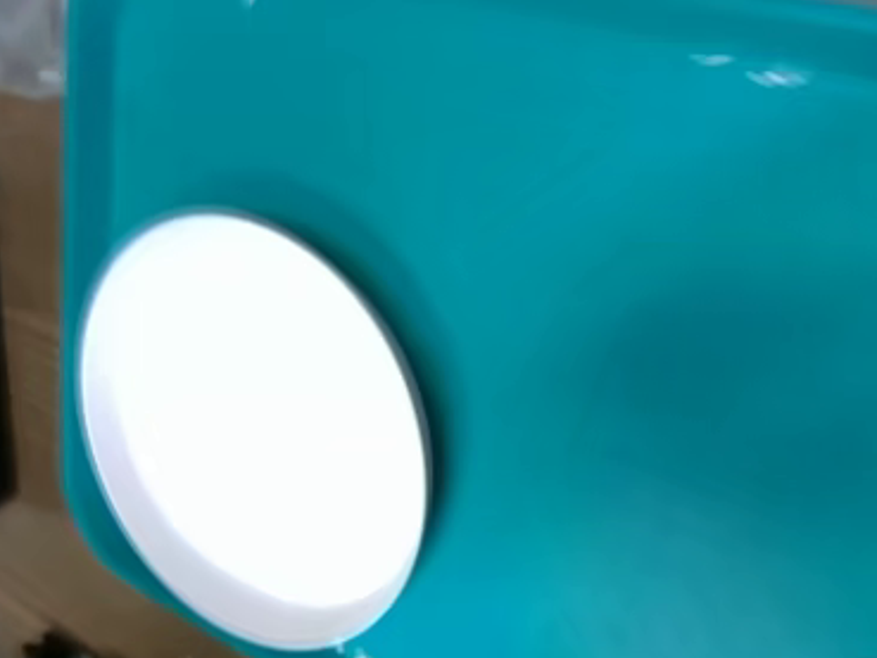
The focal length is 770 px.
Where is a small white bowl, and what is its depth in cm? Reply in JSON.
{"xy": [253, 424], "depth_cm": 33.4}
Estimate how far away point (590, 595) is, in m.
0.287
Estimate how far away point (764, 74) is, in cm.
21.8
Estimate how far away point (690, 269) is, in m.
0.241
